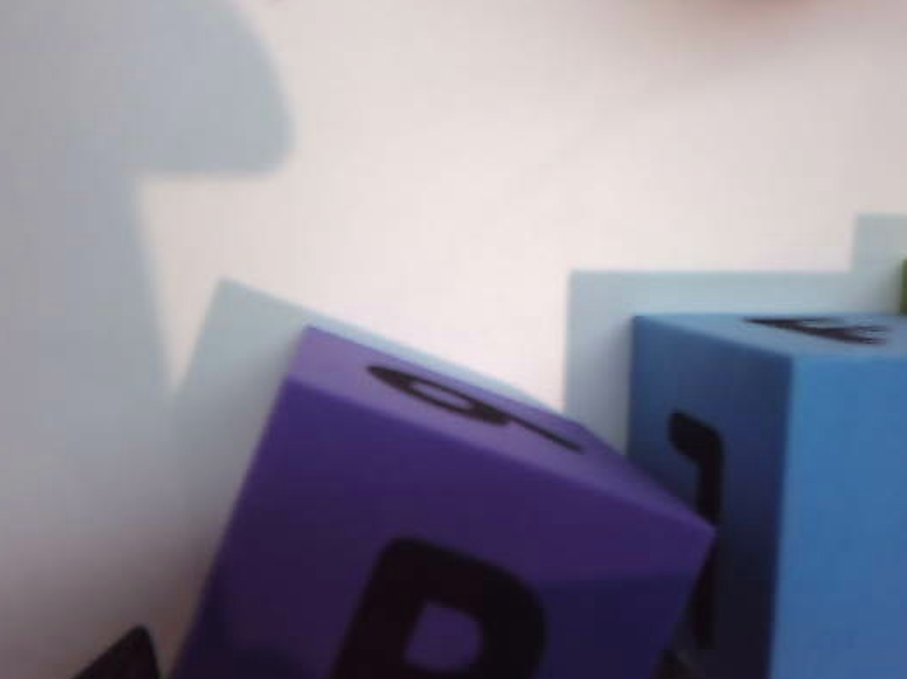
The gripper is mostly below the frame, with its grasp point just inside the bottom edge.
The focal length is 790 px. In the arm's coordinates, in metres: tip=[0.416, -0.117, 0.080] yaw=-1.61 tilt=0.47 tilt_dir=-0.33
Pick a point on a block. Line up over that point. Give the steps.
Block: at (449, 579)
Going straight down, the gripper lands at: (392, 661)
Offset right in the image ≈ 0.004 m
Offset up in the image ≈ 0.015 m
Image right, in the arm's axes = (cos(yaw), sin(yaw)) = (cos(-1.61), sin(-1.61)) = (-0.039, -0.999)
Image up, in the arm's axes = (-sin(yaw), cos(yaw)) = (0.999, -0.039)
Move = offset right · image right + offset up · image up = 0.004 · (-0.039, -0.999) + 0.015 · (0.999, -0.039) = (0.015, -0.005) m
Target = tip + move = (0.416, -0.117) + (0.015, -0.005) = (0.431, -0.122) m
Length of the move = √(0.015² + (-0.005)²) = 0.016 m
Lined up to begin with (within 0.02 m)? 0.016 < 0.02, so yes
